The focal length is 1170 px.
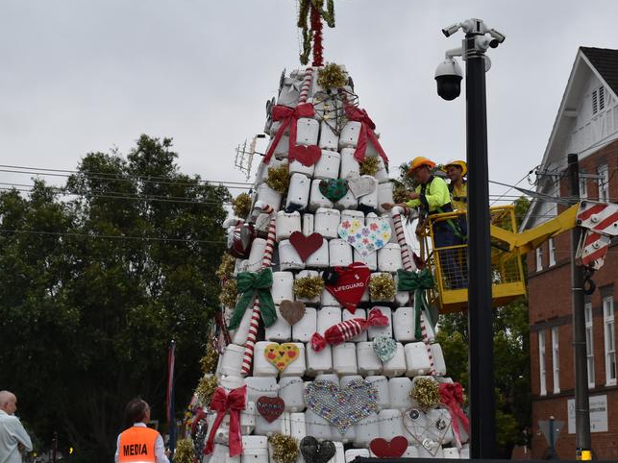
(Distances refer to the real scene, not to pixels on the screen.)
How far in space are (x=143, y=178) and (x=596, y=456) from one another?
611 inches

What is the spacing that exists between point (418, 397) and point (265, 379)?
1.78m

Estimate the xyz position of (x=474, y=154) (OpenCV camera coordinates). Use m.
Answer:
(1.33, -0.62, 9.40)

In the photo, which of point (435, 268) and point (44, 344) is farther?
point (44, 344)

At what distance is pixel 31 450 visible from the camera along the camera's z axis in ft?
43.8

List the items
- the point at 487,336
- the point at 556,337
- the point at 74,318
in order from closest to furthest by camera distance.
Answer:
the point at 487,336 → the point at 74,318 → the point at 556,337

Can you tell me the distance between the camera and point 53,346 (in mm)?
32808

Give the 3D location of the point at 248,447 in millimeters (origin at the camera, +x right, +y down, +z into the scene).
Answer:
(-673, 2397, 12936)

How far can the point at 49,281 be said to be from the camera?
108 feet

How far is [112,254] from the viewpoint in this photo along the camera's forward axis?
3348cm

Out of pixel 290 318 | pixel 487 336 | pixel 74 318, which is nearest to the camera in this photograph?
pixel 487 336

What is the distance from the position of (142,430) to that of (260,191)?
14.3 ft

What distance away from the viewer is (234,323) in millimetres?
13577

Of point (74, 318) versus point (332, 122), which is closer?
point (332, 122)

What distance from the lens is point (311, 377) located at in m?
13.6

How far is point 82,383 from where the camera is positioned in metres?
34.9

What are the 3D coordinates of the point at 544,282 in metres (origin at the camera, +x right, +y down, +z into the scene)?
(7.96, 1.74, 39.47)

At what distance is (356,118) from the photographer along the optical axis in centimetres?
1462

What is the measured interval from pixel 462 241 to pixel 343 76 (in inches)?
102

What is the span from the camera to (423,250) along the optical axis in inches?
572

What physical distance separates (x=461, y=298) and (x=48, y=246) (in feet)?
71.8

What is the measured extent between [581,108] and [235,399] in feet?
84.5

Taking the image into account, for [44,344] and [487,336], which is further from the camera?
[44,344]
